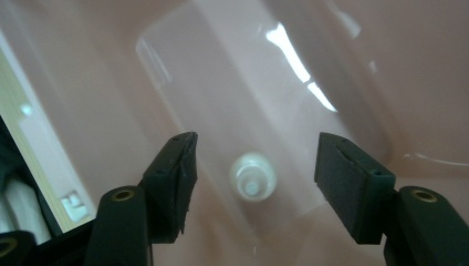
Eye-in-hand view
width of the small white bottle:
1.6in
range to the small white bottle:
7.9in
